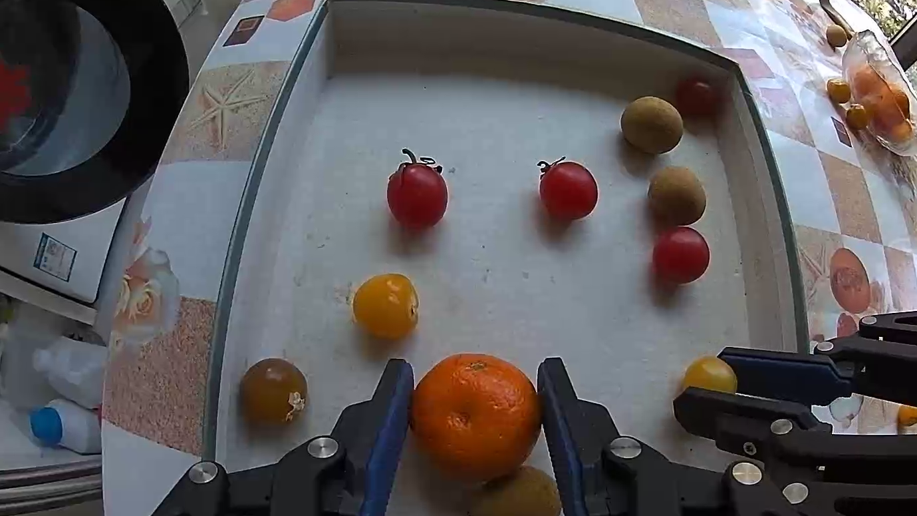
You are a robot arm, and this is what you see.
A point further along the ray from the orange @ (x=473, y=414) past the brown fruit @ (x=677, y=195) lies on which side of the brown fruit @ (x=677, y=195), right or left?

right

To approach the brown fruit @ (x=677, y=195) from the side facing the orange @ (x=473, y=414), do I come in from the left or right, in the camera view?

left

